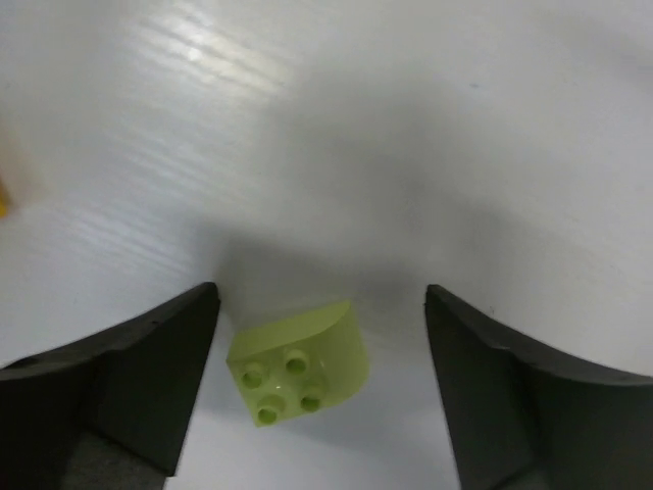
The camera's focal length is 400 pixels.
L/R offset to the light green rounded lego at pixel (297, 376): left: 7 millimetres
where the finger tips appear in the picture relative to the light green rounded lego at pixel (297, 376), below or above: above
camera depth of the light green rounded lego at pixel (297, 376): 141 millimetres
